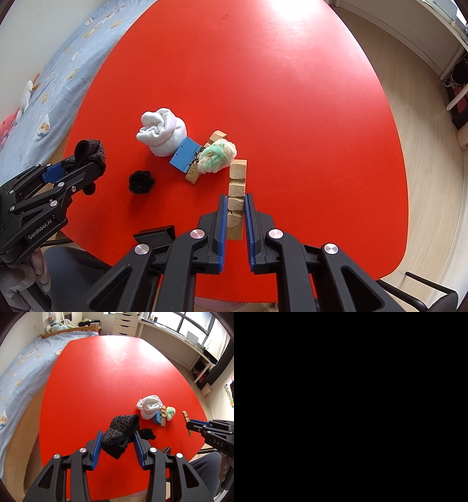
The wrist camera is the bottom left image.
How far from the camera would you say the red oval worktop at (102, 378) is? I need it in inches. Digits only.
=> 9.1
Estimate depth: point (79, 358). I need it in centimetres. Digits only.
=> 27.6
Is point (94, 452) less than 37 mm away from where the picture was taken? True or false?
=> false
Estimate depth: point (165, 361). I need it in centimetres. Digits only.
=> 34.6
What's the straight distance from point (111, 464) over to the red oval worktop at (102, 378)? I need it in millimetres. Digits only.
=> 210
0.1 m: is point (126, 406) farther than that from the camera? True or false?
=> true
